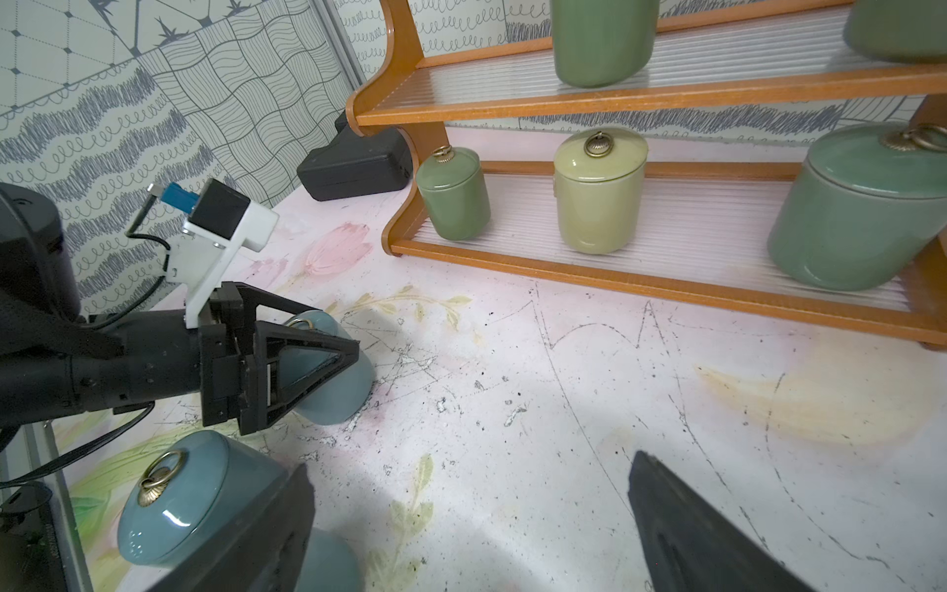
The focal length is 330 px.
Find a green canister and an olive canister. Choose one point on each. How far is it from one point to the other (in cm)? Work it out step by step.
Green canister: pixel (833, 249), depth ≈ 23.7 cm
Olive canister: pixel (600, 159), depth ≈ 28.0 cm
Gap in the image plane ≈ 16.9 cm
Depth gap = 28.0 - 23.7 = 4.3 cm
Total distance = √(gap in the image plane² + depth gap²) = √(16.9² + 4.3²) = 17.4 cm
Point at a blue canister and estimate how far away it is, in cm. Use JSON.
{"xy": [340, 397], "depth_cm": 29.2}
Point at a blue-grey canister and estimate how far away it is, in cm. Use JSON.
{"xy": [202, 482], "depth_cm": 22.1}
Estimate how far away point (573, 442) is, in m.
0.253
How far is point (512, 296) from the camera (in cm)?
35.5
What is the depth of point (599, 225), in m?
0.311
